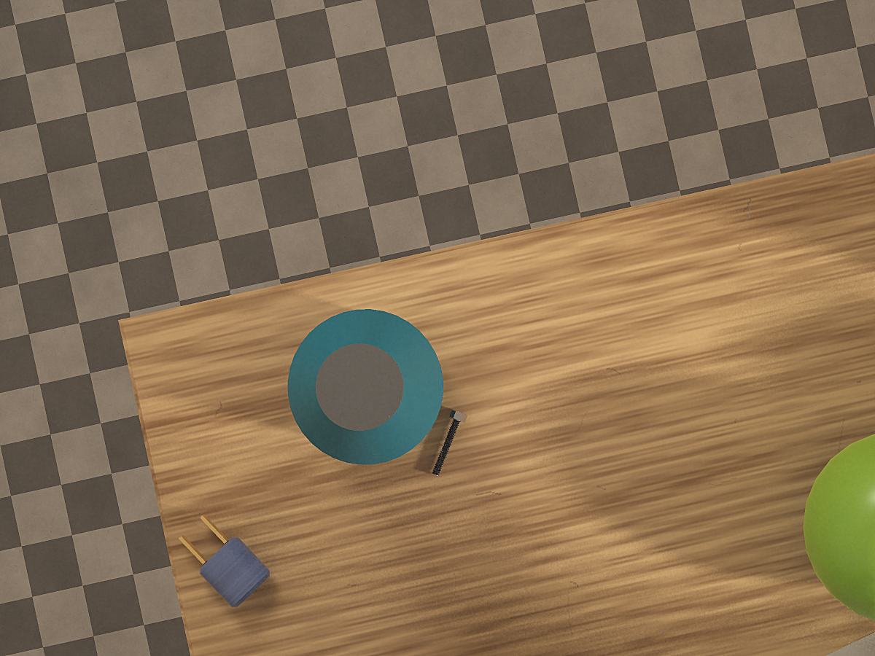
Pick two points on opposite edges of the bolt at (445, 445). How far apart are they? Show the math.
True size ≈ 2.9 cm
Edges: (434, 475), (459, 412)
Size in the image = √((459 - 434)² + (475 - 412)²) = 68 px
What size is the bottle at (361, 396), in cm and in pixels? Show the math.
True size ≈ 5.7 cm
Edges: (340, 460), (389, 313)
Size in the image = √((389 - 340)² + (460 - 313)²) = 155 px
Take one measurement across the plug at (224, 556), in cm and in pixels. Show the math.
True size ≈ 2.2 cm
Edges: (203, 577), (241, 540)
Size in the image = √((241 - 203)² + (577 - 540)²) = 53 px
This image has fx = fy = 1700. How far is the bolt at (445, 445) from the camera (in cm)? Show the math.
Distance = focal length × true size / size in the image = 1700 × 2.9 / 68 = 72.5 cm
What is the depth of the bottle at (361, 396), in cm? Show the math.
Distance = focal length × true size / size in the image = 1700 × 5.7 / 155 = 62.5 cm
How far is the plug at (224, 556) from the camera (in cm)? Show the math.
Distance = focal length × true size / size in the image = 1700 × 2.2 / 53 = 70.6 cm
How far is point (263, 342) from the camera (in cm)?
74.3
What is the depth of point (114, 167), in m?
1.628
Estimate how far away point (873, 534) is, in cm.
67.1
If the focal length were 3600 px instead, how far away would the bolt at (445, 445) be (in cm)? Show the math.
Distance = focal length × true size / size in the image = 3600 × 2.9 / 68 = 153.5 cm
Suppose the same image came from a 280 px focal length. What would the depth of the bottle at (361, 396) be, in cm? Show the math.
Distance = focal length × true size / size in the image = 280 × 5.7 / 155 = 10.3 cm
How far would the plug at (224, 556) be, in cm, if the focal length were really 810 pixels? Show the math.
Distance = focal length × true size / size in the image = 810 × 2.2 / 53 = 33.6 cm
